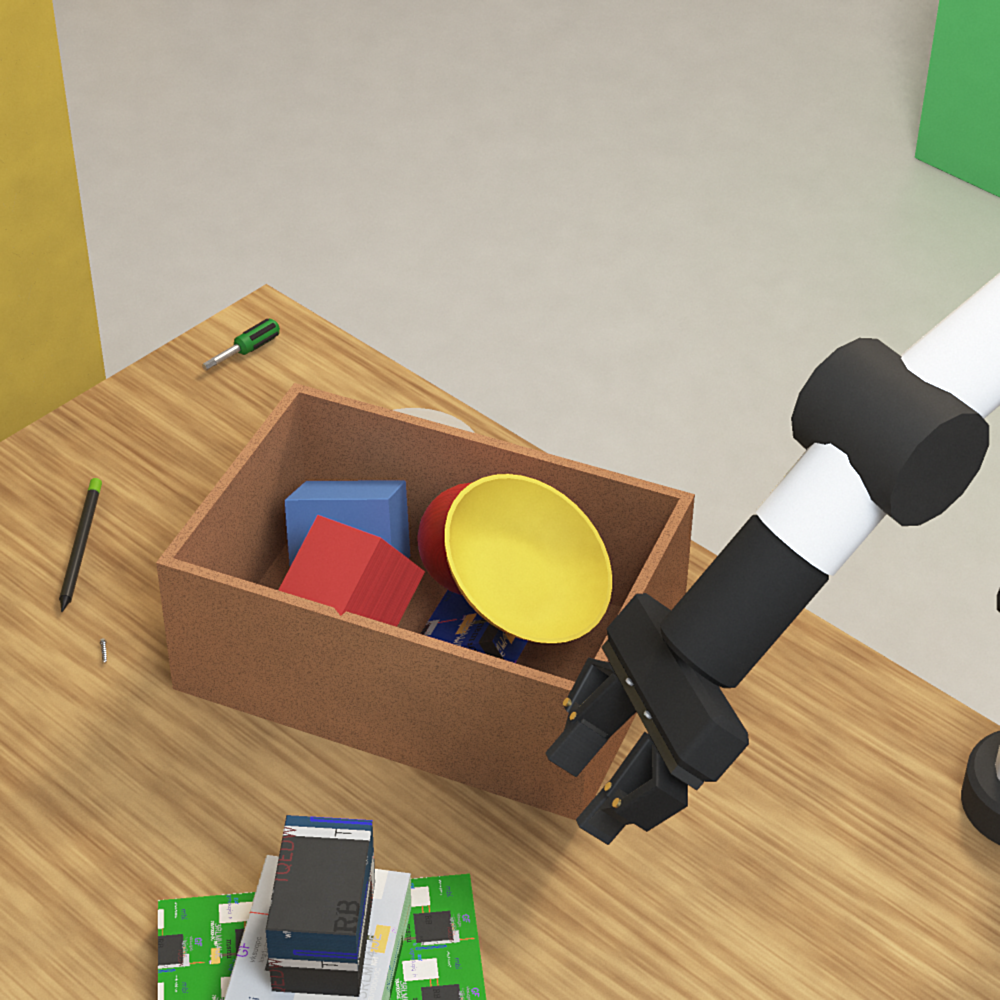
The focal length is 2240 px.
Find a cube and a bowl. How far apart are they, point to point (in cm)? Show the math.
Cube: pixel (352, 572), depth ~ 142.4 cm
Bowl: pixel (527, 559), depth ~ 148.1 cm
Difference across the image ~ 11.2 cm
Depth difference = 148.1 - 142.4 = 5.7 cm
Straight-line distance = sqrt(difference across the image**2 + depth difference**2) = sqrt(11.2**2 + 5.7**2) = 12.6 cm
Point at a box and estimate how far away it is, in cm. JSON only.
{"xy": [321, 906], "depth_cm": 125.2}
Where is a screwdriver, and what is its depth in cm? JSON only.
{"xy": [248, 341], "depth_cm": 179.0}
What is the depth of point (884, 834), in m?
1.440
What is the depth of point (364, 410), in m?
1.564
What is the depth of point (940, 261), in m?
3.001
